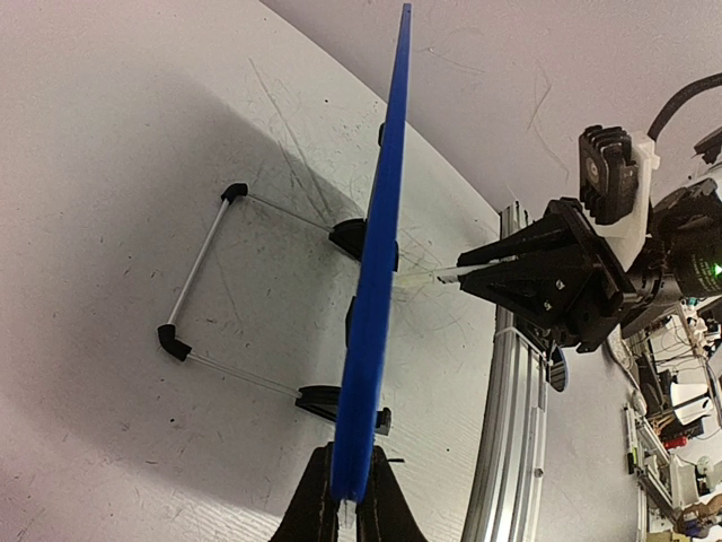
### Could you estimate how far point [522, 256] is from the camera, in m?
0.229 metres.

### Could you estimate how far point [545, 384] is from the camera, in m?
0.453 metres.

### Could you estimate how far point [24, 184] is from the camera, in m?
0.198 metres.

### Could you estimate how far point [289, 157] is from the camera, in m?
0.378 metres.

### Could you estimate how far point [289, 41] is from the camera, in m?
0.512 metres.

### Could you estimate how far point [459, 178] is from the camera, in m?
0.621 metres.

